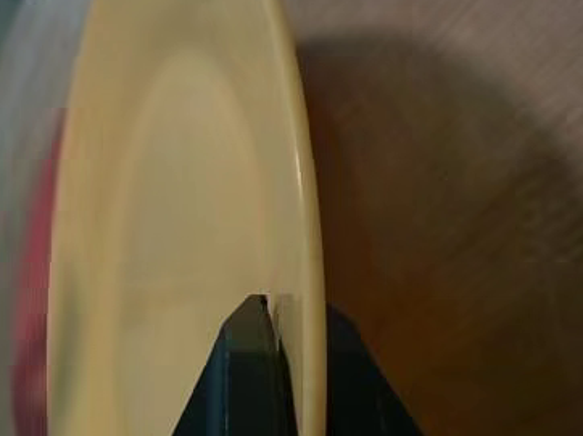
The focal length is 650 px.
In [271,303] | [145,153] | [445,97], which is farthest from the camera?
[145,153]

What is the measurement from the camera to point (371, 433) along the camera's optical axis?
0.072 metres

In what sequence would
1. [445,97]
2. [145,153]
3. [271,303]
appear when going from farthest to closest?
[145,153]
[445,97]
[271,303]

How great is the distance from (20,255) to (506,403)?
0.343m

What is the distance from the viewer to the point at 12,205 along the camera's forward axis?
43.3cm

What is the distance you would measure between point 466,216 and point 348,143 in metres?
0.045

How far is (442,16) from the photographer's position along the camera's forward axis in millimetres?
153

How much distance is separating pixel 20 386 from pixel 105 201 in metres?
0.170

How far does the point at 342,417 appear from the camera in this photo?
0.073 m

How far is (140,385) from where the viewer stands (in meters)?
0.185

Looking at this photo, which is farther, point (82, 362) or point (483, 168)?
point (82, 362)

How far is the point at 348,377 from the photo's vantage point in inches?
3.09

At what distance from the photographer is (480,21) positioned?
143mm

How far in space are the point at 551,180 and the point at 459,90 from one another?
32 mm

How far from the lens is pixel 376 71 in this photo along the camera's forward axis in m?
0.169

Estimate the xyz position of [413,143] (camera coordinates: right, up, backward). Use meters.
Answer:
(0.027, 0.017, -0.153)

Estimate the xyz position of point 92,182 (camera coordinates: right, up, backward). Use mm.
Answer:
(-71, 12, -226)

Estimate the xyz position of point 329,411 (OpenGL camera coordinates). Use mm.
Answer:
(4, -22, -74)

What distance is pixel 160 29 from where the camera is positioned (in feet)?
0.589

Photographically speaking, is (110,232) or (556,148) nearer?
(556,148)

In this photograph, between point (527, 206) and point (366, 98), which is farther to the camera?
point (366, 98)
